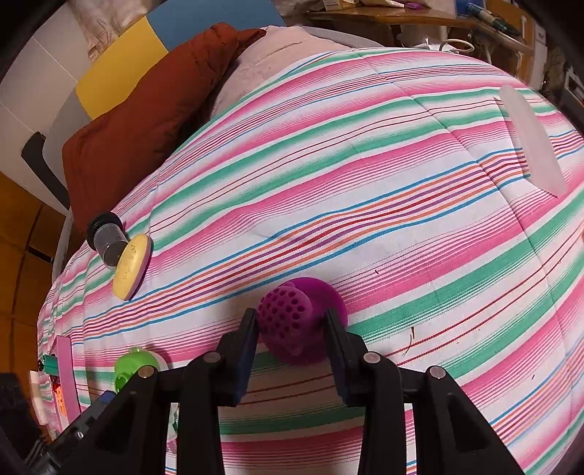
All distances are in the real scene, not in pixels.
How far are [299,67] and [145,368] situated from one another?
374 mm

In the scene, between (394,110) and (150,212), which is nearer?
(394,110)

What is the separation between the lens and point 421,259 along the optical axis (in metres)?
0.12

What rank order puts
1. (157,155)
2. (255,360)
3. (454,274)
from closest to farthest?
1. (454,274)
2. (255,360)
3. (157,155)

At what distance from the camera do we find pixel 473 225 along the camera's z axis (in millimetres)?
118

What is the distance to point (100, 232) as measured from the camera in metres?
0.20

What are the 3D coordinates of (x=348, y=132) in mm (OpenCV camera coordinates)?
(53, -114, 182)

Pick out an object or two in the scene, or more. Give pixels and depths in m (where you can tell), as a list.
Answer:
- rust-red pillow (145, 121): 0.282 m
- translucent white lid (533, 143)

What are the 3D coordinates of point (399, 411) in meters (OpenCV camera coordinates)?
(0.032, 0.046, 0.048)

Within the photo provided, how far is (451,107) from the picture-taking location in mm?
156

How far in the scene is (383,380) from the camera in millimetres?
62

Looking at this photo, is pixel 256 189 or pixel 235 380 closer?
pixel 235 380

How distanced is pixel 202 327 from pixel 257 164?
15.4cm

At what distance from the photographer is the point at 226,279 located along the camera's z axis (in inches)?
6.58

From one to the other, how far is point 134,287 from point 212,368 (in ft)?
0.60

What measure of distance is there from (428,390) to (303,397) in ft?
0.27

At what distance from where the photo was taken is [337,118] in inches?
7.58

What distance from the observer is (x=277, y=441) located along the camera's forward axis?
109 millimetres
